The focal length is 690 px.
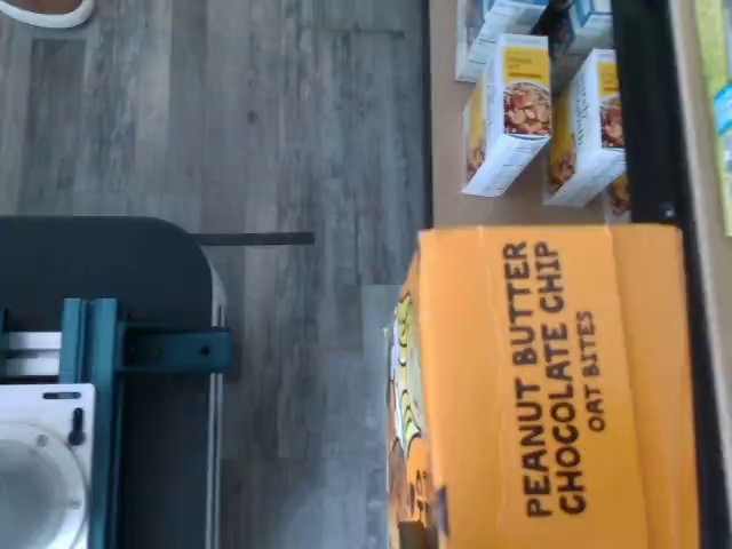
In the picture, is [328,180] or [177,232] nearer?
[177,232]

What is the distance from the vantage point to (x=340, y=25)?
3.691ft

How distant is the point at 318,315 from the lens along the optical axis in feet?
3.316

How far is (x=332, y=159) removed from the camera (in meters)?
1.069

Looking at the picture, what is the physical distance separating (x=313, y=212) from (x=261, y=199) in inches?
3.21

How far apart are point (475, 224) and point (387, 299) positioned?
0.556 feet

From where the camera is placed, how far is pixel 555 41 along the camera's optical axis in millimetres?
930

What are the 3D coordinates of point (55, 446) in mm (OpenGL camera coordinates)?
(-257, -128, -558)

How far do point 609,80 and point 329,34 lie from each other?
48.4 cm

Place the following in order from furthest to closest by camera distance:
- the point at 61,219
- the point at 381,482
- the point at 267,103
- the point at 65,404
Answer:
the point at 267,103 → the point at 381,482 → the point at 61,219 → the point at 65,404

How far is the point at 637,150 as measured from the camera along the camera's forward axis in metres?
0.362

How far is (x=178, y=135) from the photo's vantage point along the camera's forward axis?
1057mm

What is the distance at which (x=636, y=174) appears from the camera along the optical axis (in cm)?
36.3

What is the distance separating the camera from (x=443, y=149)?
39.95 inches

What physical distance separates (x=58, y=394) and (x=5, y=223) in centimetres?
20.2

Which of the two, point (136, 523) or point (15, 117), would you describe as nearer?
point (136, 523)

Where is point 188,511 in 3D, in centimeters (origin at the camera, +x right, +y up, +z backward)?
(-17.0, -20.3, -62.8)
